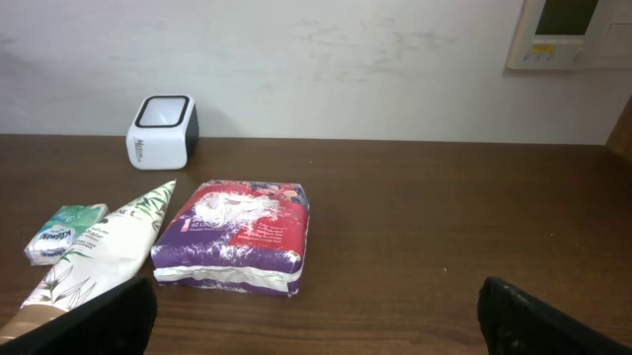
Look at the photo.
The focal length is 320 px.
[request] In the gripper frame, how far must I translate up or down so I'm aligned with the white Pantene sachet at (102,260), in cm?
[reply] down by 11.6cm
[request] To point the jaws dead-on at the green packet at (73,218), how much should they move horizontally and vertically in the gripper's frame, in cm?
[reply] left by 26.5cm, down by 11.6cm
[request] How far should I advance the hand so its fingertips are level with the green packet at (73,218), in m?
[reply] approx. 0.224m
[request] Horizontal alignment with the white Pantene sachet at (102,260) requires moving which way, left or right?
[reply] left
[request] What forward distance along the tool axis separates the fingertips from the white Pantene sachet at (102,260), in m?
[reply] approx. 0.155m
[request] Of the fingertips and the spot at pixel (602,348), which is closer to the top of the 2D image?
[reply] the fingertips
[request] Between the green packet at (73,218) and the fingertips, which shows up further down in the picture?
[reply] the fingertips
